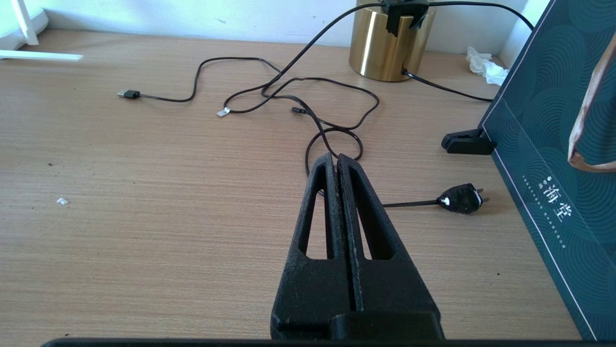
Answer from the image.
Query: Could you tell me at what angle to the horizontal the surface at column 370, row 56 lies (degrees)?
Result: 88
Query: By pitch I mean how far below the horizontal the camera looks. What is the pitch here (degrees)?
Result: 48
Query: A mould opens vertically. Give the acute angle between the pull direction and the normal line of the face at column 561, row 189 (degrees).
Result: 90
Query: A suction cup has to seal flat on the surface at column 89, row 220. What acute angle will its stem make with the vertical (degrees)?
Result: 0
